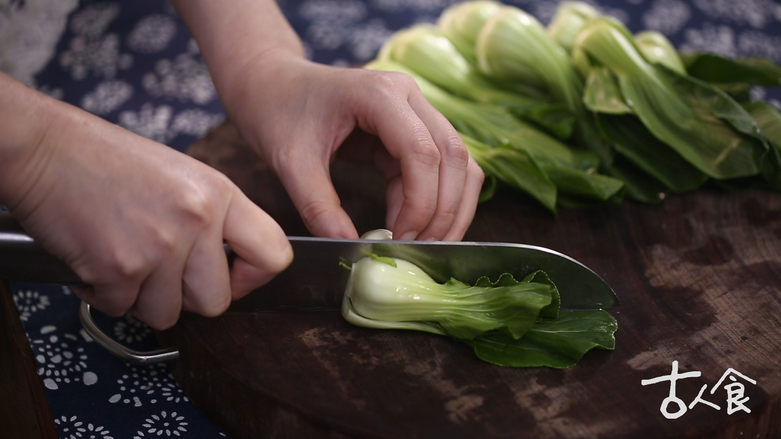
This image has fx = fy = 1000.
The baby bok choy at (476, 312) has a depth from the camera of 55 cm.
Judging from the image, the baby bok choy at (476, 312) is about 15 cm long.
